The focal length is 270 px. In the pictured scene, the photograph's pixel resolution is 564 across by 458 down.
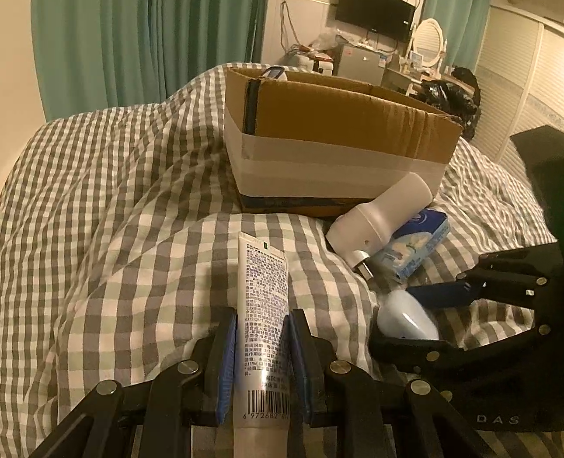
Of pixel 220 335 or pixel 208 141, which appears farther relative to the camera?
pixel 208 141

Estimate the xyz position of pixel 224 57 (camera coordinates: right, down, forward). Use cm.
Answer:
(-44.1, -144.1, 188.4)

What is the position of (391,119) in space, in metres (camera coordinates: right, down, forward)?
(0.086, -0.086, 0.187)

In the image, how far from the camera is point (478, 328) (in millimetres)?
153

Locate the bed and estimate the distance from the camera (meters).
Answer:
(106, 221), 0.214 meters

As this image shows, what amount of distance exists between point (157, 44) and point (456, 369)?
2383 mm

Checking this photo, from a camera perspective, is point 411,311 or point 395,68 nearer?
point 411,311

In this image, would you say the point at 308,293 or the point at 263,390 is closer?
the point at 263,390

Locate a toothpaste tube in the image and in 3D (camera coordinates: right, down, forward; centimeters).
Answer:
(263, 300), at (-0.8, 3.1, 11.6)

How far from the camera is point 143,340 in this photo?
111 millimetres

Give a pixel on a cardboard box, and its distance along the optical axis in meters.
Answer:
(342, 125), 0.182 meters

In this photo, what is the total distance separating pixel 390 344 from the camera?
0.435 feet

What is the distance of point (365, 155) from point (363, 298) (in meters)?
0.110

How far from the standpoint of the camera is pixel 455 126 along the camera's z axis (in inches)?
8.16

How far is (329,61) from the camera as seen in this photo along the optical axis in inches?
65.53

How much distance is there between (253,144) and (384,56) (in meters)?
2.194

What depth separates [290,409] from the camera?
9.2 centimetres

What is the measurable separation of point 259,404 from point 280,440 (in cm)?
1.7

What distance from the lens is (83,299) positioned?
116mm

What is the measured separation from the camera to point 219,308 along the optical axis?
13.3 centimetres
